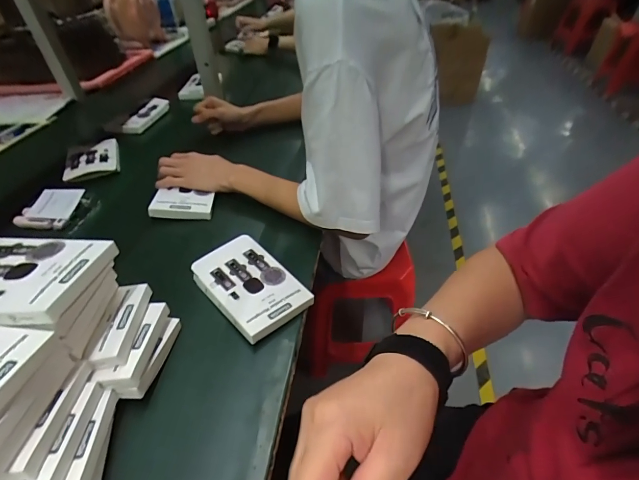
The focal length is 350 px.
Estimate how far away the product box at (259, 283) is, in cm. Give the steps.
Edges: (218, 247), (286, 322)
True size ≈ 14.3 cm
Apparent size = √((286 − 218)² + (322 − 247)²) = 101 px
Distance = focal length × true size / apparent size = 350 × 14.3 / 101 = 49.6 cm
